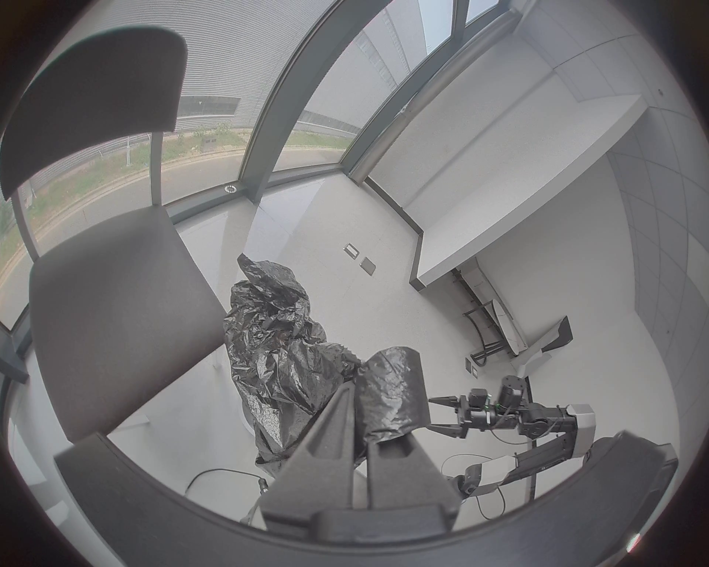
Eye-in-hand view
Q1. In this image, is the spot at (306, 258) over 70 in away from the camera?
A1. No

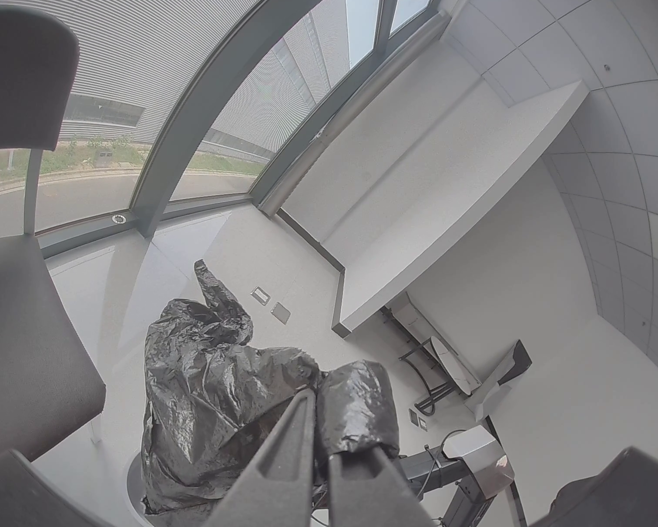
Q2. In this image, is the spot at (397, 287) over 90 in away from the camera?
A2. No

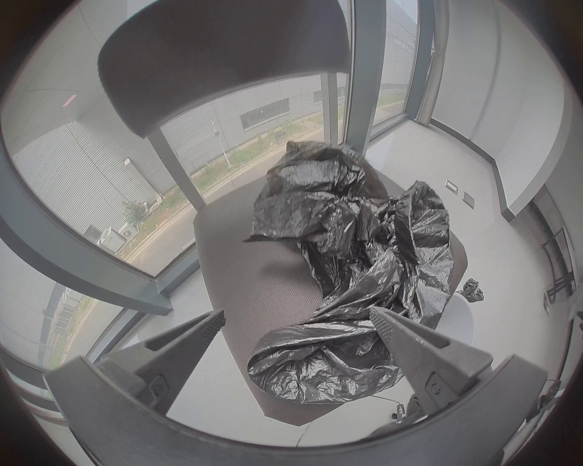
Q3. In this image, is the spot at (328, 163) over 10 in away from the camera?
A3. No

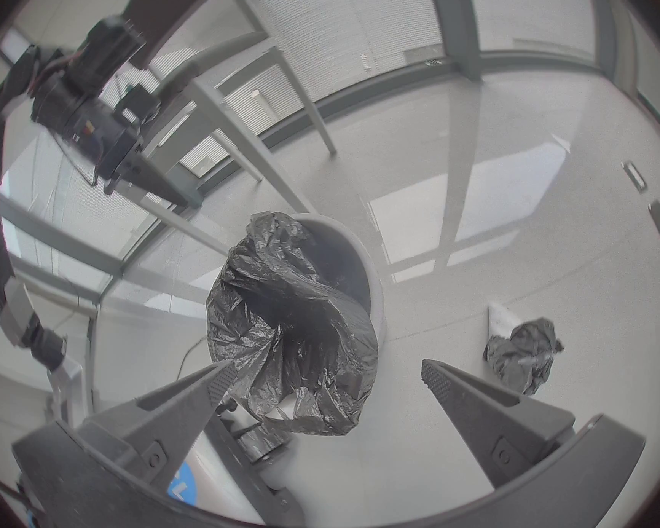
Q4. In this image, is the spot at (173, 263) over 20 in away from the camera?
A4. Yes

